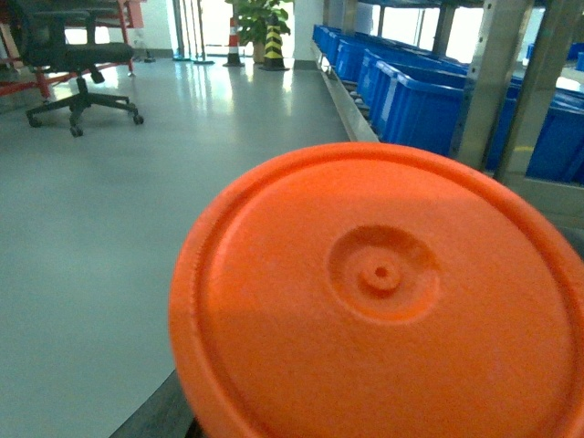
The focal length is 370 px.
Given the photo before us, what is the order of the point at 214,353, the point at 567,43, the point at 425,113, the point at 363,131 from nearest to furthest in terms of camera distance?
1. the point at 214,353
2. the point at 567,43
3. the point at 425,113
4. the point at 363,131

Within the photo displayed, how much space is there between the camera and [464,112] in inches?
27.56

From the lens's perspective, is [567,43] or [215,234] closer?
[215,234]

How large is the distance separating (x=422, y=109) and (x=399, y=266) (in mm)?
796

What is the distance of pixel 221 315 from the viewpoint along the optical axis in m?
0.071

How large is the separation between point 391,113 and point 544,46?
1.125ft

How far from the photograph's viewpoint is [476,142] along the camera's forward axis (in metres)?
0.712

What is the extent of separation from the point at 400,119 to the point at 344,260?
0.825 meters

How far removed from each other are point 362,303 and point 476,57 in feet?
2.404

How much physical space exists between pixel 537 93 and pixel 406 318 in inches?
27.90

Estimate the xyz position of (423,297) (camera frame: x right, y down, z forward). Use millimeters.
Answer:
(24, 13, 72)

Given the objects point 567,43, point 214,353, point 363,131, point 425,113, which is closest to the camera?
point 214,353

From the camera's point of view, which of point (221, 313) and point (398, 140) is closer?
point (221, 313)

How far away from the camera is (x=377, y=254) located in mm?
76

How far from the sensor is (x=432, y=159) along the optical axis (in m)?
0.080

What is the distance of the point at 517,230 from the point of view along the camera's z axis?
3.01 inches

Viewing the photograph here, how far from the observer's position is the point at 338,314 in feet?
0.230

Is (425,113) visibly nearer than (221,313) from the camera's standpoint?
No

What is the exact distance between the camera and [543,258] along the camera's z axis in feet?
0.244

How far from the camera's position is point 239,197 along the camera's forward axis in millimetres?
78

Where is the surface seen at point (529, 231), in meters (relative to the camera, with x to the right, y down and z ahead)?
(0.048, 0.001, 0.076)

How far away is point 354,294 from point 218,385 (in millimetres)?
30

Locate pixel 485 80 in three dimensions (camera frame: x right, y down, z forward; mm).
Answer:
(334, -265, 655)
